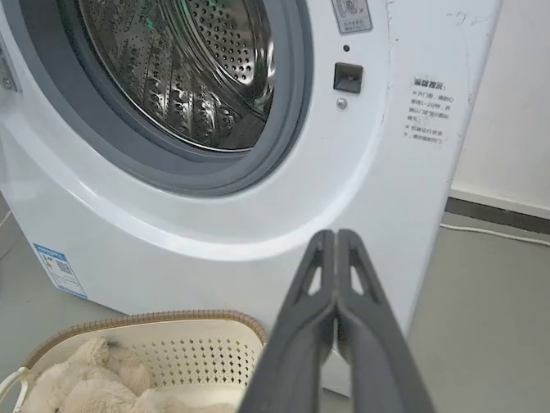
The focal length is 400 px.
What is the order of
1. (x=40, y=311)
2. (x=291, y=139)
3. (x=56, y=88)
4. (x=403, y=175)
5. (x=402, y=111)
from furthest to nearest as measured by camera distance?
(x=40, y=311), (x=56, y=88), (x=291, y=139), (x=403, y=175), (x=402, y=111)

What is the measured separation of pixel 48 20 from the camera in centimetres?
46.7

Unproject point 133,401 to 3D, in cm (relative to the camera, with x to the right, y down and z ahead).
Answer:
(-15.3, 21.2, 44.8)

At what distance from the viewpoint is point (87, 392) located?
447mm

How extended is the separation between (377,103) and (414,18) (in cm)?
7.2

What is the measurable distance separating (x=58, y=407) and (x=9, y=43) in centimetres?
39.7

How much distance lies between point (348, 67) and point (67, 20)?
1.202ft

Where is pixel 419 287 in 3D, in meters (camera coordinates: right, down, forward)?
(0.141, 0.079, 0.381)

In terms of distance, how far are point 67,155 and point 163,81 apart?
152mm

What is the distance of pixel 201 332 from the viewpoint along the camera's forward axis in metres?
0.553

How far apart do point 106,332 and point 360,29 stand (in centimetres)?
47.6

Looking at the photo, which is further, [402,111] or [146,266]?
[146,266]

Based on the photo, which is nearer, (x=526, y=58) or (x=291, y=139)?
(x=291, y=139)

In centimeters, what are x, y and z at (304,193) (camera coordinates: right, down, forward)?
(2.8, -1.3, 40.1)

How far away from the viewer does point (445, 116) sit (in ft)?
0.911

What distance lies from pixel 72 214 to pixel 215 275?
222mm

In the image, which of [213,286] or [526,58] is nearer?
[213,286]

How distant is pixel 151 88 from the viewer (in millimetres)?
551

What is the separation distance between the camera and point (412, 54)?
26.6 centimetres

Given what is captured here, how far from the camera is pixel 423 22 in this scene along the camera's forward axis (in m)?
0.252

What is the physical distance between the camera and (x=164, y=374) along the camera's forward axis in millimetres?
597

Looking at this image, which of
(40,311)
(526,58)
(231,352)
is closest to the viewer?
(231,352)

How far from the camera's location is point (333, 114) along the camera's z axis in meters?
0.339
